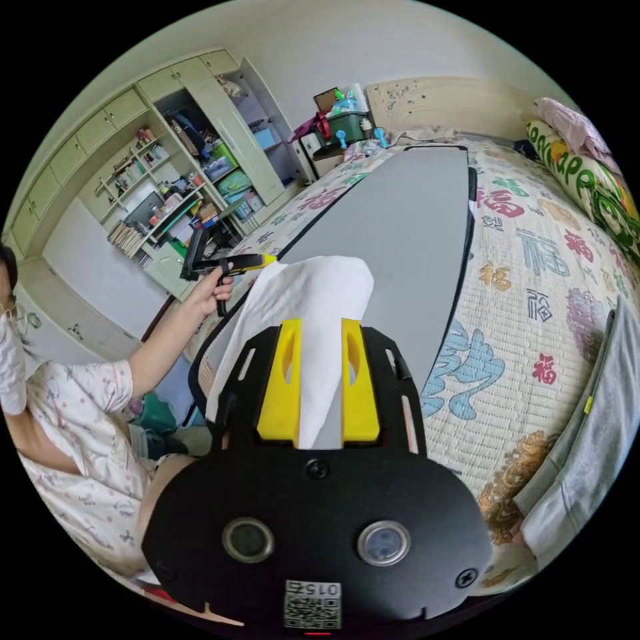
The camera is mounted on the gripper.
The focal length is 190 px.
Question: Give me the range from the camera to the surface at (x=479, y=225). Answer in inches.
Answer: Maybe 16.0 inches.

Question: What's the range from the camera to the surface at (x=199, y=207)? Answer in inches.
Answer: It's 93.1 inches away.

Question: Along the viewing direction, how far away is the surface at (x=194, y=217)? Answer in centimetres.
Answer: Estimated at 242.0 centimetres.

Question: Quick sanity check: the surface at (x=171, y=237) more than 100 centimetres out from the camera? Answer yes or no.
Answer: yes

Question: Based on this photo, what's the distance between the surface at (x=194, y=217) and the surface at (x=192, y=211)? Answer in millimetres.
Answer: About 115 millimetres, straight-line.

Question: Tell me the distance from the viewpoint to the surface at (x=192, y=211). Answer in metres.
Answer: Maybe 2.328 metres.

